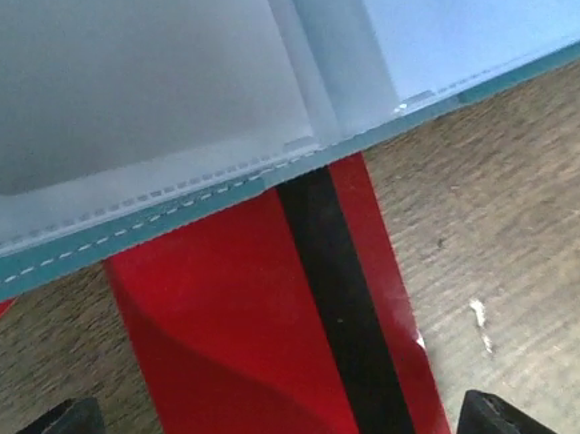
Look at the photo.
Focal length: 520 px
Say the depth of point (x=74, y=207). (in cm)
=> Approximately 6.6 centimeters.
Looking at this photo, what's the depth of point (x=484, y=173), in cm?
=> Approximately 10.6 centimeters.
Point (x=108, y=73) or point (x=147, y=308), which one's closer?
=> Point (x=108, y=73).
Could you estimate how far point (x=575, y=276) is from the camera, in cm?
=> Approximately 10.8 centimeters.
